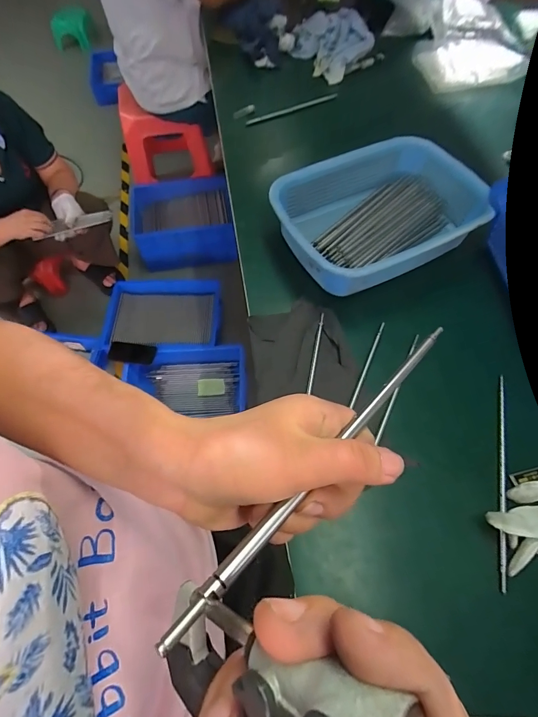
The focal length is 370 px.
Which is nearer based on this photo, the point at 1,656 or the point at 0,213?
the point at 1,656

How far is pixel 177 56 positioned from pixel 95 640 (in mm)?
1350

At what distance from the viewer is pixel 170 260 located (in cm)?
148.9

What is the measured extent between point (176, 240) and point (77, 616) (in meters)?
1.355

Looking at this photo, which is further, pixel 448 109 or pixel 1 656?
pixel 448 109

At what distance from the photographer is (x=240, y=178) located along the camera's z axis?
894 mm

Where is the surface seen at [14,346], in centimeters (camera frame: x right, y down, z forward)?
(-15.5, -0.7, 22.4)

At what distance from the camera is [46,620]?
15.6 cm

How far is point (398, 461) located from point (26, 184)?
50.96 inches

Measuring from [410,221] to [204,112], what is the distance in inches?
36.39

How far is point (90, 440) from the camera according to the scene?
188 mm

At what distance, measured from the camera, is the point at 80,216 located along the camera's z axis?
1.074m

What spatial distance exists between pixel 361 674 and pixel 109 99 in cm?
249.6

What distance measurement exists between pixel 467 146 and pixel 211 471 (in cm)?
109.3

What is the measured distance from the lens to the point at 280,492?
0.516 feet

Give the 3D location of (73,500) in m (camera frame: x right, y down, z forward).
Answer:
(-0.110, 0.080, 0.208)

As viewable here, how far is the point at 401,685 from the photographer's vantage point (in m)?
0.089

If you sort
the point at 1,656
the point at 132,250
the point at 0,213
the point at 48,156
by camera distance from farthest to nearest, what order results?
the point at 132,250 → the point at 48,156 → the point at 0,213 → the point at 1,656

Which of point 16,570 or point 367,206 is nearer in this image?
point 16,570

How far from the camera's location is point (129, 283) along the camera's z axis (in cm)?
139.7

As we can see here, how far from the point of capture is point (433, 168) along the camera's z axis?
65.0 cm

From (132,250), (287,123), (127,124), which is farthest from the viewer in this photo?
(132,250)

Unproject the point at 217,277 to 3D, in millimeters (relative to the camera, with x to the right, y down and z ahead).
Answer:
(-201, -315, 1438)
